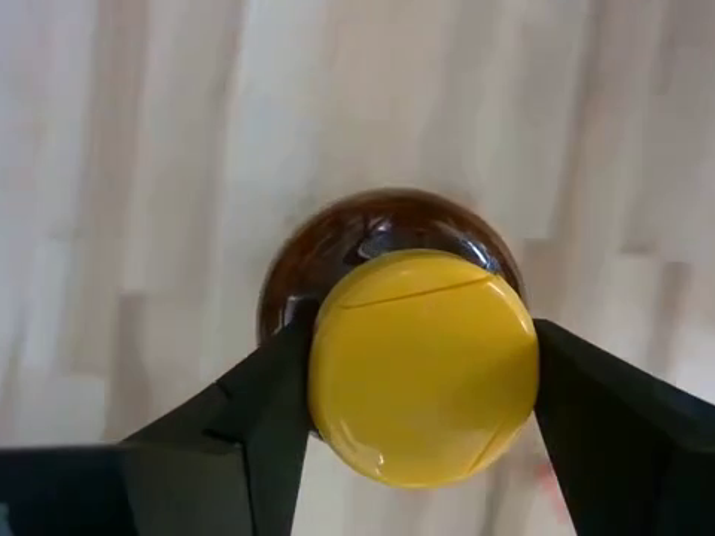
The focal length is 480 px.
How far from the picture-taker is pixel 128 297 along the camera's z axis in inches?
10.01

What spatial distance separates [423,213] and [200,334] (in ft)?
0.556

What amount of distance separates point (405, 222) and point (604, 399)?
6.6 cm

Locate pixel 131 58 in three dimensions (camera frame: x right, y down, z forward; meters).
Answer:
(-0.110, -0.102, 0.244)

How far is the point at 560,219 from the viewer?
25.6 cm

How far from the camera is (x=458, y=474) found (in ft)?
0.306

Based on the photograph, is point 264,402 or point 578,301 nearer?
point 264,402

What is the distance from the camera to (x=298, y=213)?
253 millimetres

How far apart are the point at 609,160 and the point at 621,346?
103mm

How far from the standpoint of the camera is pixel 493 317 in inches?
3.63

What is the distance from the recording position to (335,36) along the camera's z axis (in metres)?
0.245

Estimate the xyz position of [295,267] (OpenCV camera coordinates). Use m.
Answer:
(-0.015, 0.000, 0.124)

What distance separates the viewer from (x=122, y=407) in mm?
259

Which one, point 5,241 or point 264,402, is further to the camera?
point 5,241

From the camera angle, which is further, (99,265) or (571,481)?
(99,265)

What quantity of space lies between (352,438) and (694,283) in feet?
0.840

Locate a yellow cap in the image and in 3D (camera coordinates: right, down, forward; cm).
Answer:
[422, 365], at (1.2, 1.8, 9.1)

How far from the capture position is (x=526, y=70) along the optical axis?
249mm
